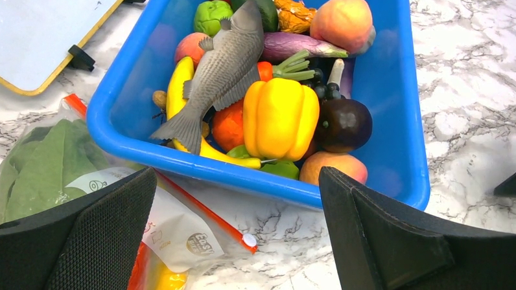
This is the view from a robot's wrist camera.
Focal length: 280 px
In camera terms, the target is the fake food located at (281, 102): what left/right, up/down and forward/back move should the grey fish located at (226, 73) make to get there?
(a) right: 5.6 cm; up: 3.8 cm; back: 4.6 cm
(b) left: 5.6 cm; up: 3.8 cm; back: 4.6 cm
(c) left: 5.6 cm; down: 3.8 cm; back: 4.6 cm
(d) right: 5.6 cm; down: 3.8 cm; back: 4.6 cm
-> d
Would the gripper be moving toward the white label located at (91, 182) if it traveled left?
(a) No
(b) Yes
-> b
In the image, should the grey fish move up or down to reach the white label?
(a) down
(b) up
-> a
